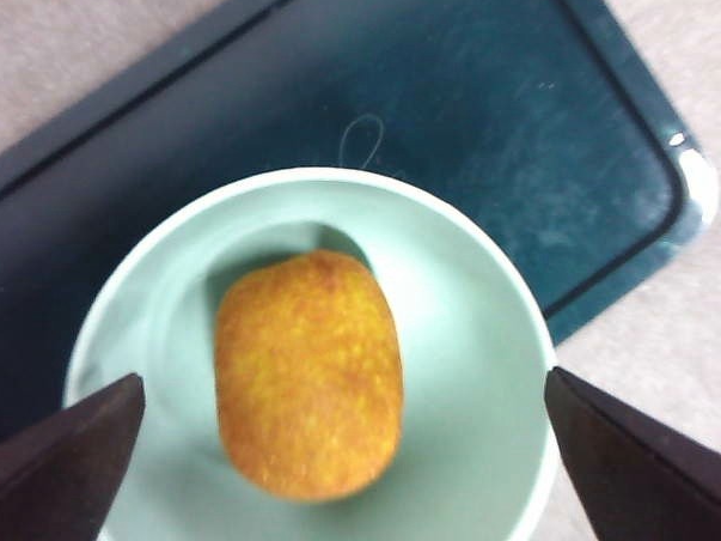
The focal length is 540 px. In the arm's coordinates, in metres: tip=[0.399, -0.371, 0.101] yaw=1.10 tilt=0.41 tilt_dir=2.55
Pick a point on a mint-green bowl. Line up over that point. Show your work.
Mint-green bowl: at (470, 327)
Spot straight below the gripper: (346, 369)
Gap right in the image ≈ 0.040 m
Gap up in the image ≈ 0.009 m
Image right, in the arm's axes = (cos(yaw), sin(yaw)) = (cos(1.10), sin(1.10)) = (0.454, 0.891)
Image up, in the arm's axes = (-sin(yaw), cos(yaw)) = (-0.891, 0.454)
Move = gap right · image right + gap up · image up = 0.040 · (0.454, 0.891) + 0.009 · (-0.891, 0.454) = (0.010, 0.040) m
New position = tip + move = (0.399, -0.371) + (0.010, 0.040) = (0.409, -0.331) m
Length of the move = √(0.010² + 0.040²) = 0.041 m
Lined up to begin with (within 0.02 m)? 0.041 ≥ 0.02, so no
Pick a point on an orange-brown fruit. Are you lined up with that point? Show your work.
Orange-brown fruit: at (309, 375)
Spot straight below the gripper: (346, 369)
Gap right in the image ≈ -0.010 m
Gap up in the image ≈ -0.001 m
Image right, in the arm's axes = (cos(yaw), sin(yaw)) = (cos(1.10), sin(1.10)) = (0.454, 0.891)
Image up, in the arm's axes = (-sin(yaw), cos(yaw)) = (-0.891, 0.454)
Move = gap right · image right + gap up · image up = -0.010 · (0.454, 0.891) + (-0.001) · (-0.891, 0.454) = (-0.004, -0.009) m
New position = tip + move = (0.399, -0.371) + (-0.004, -0.009) = (0.395, -0.380) m
Length of the move = √((-0.004)² + (-0.009)²) = 0.010 m
Lined up (within 0.02 m)? 0.010 < 0.02, so yes
